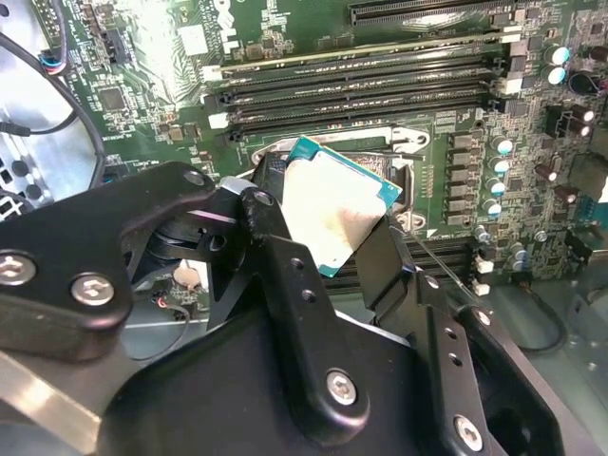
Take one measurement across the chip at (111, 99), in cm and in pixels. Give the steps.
Real size ≈ 1.2 cm
Edges: (109, 88), (114, 110)
Apparent size = √((114 - 109)² + (110 - 88)²) = 23 px
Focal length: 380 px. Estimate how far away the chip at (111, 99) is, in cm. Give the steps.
Depth = focal length · real size / apparent size = 380 · 1.2 / 23 = 19.8 cm
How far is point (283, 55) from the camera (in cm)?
19.3
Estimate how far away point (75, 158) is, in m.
0.239
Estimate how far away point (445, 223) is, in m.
0.245
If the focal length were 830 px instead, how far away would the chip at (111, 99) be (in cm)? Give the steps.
Depth = focal length · real size / apparent size = 830 · 1.2 / 23 = 43.3 cm
